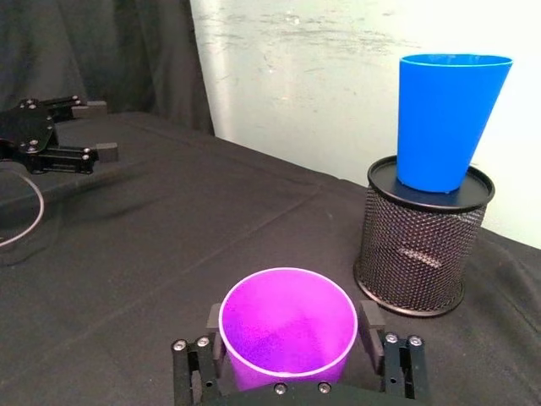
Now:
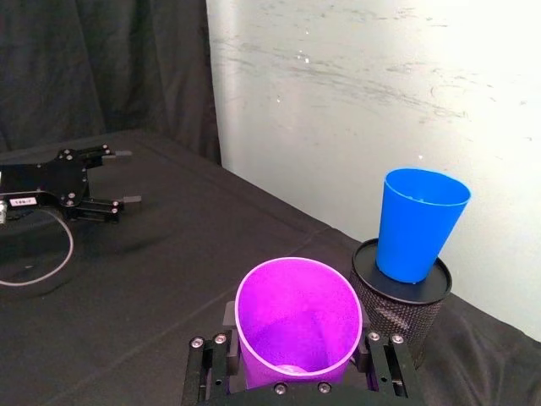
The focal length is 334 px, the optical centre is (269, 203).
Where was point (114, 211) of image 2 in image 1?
[85, 157]
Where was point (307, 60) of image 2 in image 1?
[297, 21]
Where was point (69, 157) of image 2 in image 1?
[32, 106]
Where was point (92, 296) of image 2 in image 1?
[69, 261]
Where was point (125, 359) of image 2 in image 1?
[105, 322]
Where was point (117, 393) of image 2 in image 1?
[94, 358]
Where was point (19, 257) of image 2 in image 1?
out of view
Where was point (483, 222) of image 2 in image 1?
[503, 168]
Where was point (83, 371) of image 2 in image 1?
[54, 337]
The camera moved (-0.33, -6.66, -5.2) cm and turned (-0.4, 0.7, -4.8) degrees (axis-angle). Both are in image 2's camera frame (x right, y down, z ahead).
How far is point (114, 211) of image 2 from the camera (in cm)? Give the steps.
Same point in image 1: (85, 157)
Lens distortion: small
Without the rotation = (85, 157) rotated by (0.4, -0.7, 4.8) degrees = (84, 139)
Parallax in y = 139 - 211 = -72 px
Pixels from centre = 139 - 203 = -64 px
Depth = (focal length * move down - pixels from centre * move ahead) / parallax = (334 * (-6.66) - (-64) * (-5.2)) / (-72) = (-2224.44 - 332.8) / (-72) = -2557.24 / (-72) = 35.5 cm
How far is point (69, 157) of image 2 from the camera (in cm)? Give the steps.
Same point in image 1: (32, 106)
Lens distortion: small
Without the rotation = (32, 106) rotated by (0.4, -0.7, 4.8) degrees = (34, 83)
Parallax in y = 83 - 157 = -74 px
Pixels from centre = 83 - 203 = -120 px
Depth = (focal length * move down - pixels from centre * move ahead) / parallax = (334 * (-6.66) - (-120) * (-5.2)) / (-74) = (-2224.44 - 624) / (-74) = -2848.44 / (-74) = 38.5 cm
